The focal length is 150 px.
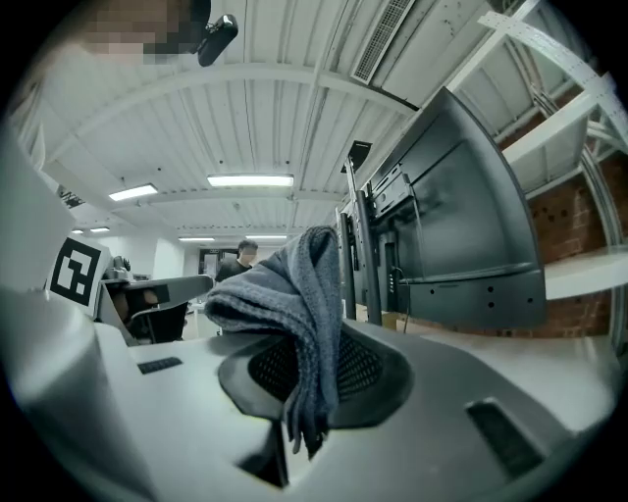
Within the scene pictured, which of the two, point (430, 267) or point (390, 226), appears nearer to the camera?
point (430, 267)

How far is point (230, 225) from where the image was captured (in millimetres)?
4028

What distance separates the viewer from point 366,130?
151.9 centimetres

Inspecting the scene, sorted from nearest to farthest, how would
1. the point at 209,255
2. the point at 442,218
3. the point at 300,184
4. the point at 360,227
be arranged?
the point at 442,218 < the point at 360,227 < the point at 300,184 < the point at 209,255

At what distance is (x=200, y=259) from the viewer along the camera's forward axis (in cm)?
482.4

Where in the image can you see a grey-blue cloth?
[293,305]

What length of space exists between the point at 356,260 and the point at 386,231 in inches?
10.07

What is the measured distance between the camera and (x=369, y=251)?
20.22 inches

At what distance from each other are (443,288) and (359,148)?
0.749 m

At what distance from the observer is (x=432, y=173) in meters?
0.348

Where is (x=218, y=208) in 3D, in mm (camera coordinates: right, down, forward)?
(-2326, -916, 3057)

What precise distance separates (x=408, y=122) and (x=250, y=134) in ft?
5.827

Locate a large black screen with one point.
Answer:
(462, 235)

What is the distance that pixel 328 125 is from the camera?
1.473 metres

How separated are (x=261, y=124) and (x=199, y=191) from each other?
1.871 metres

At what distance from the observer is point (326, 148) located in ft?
5.984

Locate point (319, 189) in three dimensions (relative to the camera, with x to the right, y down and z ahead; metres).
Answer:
(0.042, -1.134, 2.810)

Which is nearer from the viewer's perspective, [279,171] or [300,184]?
[279,171]

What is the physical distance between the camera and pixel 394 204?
1.362 feet
